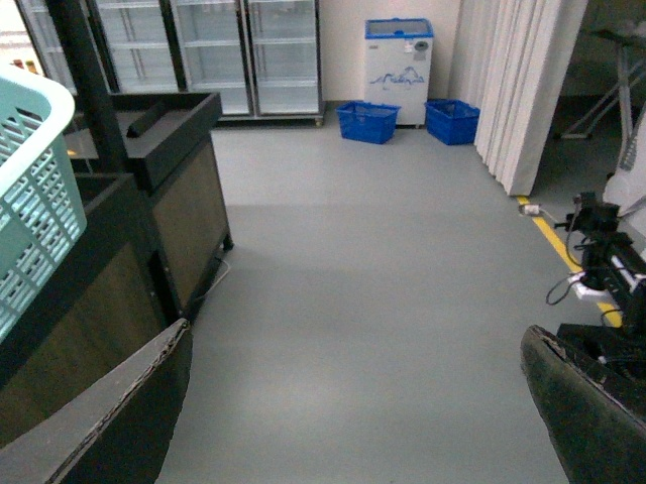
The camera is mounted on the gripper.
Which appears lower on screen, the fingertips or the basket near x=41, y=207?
In the photo, the fingertips appear lower than the basket near x=41, y=207.

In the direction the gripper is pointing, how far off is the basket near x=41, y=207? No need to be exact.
Projected onto the approach axis, the distance from the fingertips to the basket near x=41, y=207 comes to 25 cm.

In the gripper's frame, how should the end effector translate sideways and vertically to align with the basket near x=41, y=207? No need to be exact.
To line the gripper up with the basket near x=41, y=207 in its own frame, it should move 26 cm to the left and 8 cm down.

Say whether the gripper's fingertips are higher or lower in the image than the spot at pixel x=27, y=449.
The gripper's fingertips are higher in the image.

